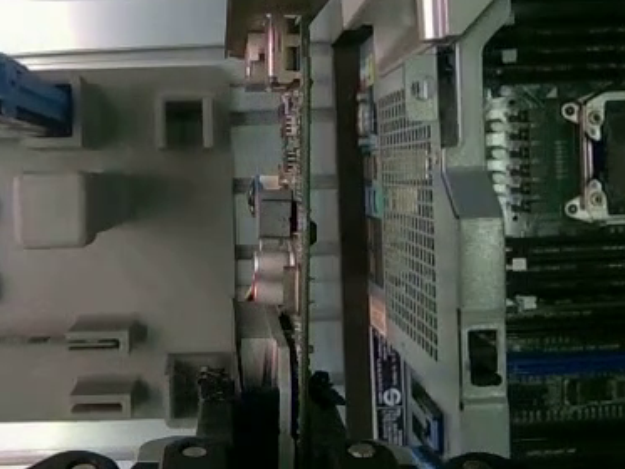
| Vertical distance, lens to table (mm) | 388 |
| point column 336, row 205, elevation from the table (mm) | 0 |
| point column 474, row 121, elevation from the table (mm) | 148 |
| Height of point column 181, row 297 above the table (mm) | 0 |
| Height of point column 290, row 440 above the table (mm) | 260 |
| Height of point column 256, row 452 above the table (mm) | 260 |
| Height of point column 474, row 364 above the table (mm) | 162 |
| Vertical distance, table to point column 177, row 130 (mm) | 33 |
